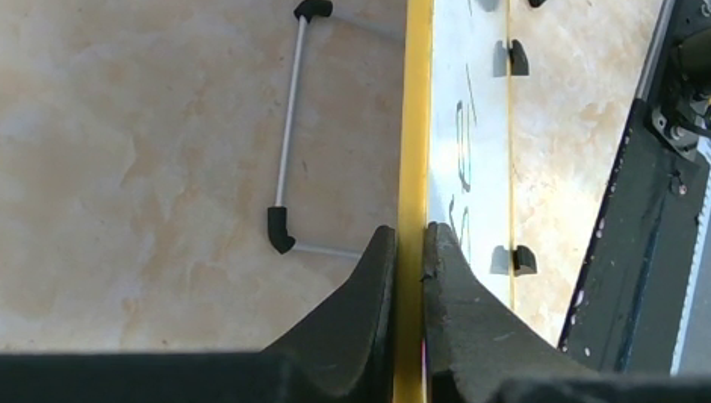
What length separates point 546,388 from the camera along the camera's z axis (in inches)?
1.31

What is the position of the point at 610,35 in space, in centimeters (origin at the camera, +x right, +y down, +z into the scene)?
(23.3, -15.1, 56.9)

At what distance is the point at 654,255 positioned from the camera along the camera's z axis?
0.54 m

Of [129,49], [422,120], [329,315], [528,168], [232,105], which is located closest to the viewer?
[329,315]

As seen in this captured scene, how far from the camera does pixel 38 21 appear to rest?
32.1cm

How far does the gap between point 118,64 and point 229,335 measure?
0.15 meters

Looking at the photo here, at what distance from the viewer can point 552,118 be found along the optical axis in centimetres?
50.8

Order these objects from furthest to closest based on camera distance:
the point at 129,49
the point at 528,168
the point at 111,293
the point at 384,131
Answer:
the point at 528,168
the point at 384,131
the point at 129,49
the point at 111,293

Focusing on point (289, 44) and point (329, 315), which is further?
point (289, 44)

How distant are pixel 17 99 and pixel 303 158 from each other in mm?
146

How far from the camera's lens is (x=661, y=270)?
0.54 m

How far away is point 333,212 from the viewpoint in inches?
15.26

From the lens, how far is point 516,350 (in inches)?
3.13

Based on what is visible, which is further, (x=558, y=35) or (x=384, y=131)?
(x=558, y=35)

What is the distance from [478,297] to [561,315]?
40.7 cm

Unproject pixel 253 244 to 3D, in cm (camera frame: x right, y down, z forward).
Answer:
(-5.4, 2.2, 35.9)

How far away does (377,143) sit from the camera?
1.350 feet

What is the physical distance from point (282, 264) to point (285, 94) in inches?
3.85

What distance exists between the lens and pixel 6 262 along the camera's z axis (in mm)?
300

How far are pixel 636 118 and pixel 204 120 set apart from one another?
1.293ft

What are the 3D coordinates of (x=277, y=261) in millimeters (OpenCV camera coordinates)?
(-42, 32, 365)

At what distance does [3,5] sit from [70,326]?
153mm

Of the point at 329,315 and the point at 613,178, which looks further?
the point at 613,178
